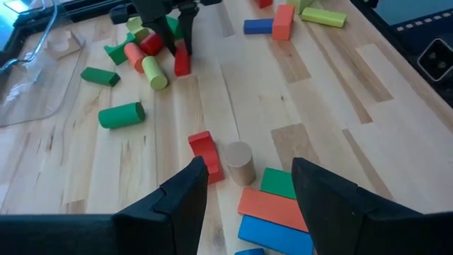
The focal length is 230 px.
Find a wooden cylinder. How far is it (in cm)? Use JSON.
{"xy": [238, 151], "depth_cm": 24.4}
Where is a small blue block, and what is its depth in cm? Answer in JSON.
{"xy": [280, 238], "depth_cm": 23.4}
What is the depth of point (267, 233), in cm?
23.9
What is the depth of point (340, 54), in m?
0.373
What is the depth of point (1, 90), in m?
0.467
